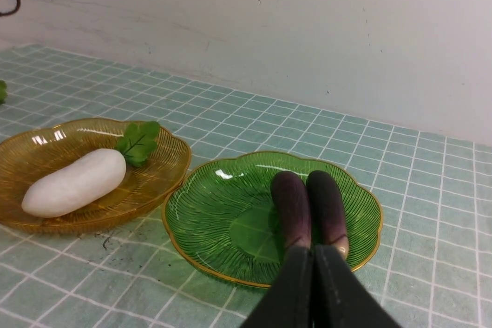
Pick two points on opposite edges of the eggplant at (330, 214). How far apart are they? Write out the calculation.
Actual size ≈ 3.6 cm
Opposite edges: (315, 218), (344, 211)
Size in the image = √((344 - 315)² + (218 - 211)²) = 30 px
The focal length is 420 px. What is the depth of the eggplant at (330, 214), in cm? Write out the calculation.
Distance = focal length · actual size / size in the image = 420 · 3.6 / 30 = 50.4 cm
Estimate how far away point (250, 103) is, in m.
0.849
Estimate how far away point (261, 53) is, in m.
0.860
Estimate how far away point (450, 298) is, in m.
0.452
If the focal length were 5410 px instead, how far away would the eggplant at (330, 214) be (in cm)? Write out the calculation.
Distance = focal length · actual size / size in the image = 5410 · 3.6 / 30 = 649.2 cm
